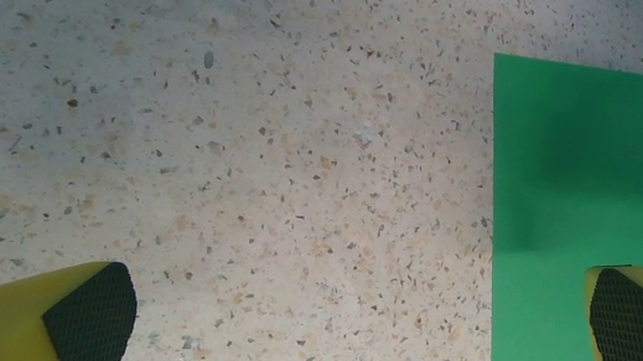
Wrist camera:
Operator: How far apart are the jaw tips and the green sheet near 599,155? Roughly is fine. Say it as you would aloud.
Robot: twenty-one centimetres
